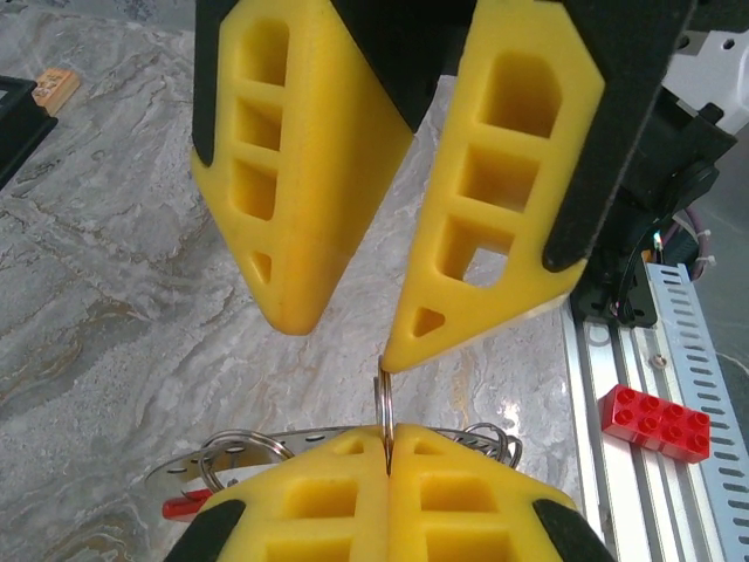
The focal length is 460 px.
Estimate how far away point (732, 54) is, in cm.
28.5
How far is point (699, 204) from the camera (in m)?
0.475
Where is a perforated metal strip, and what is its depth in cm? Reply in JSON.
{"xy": [693, 354], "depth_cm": 37.5}
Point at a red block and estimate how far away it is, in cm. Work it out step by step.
Location: (657, 424)
Edges: (648, 449), (665, 400)
Apparent size = sqrt((665 - 648)^2 + (449 - 400)^2) = 52 px
True size: about 3.7 cm
Distance from the camera = focal length * true size / apparent size = 460 * 3.7 / 52 = 32.7 cm
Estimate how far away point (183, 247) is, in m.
0.384
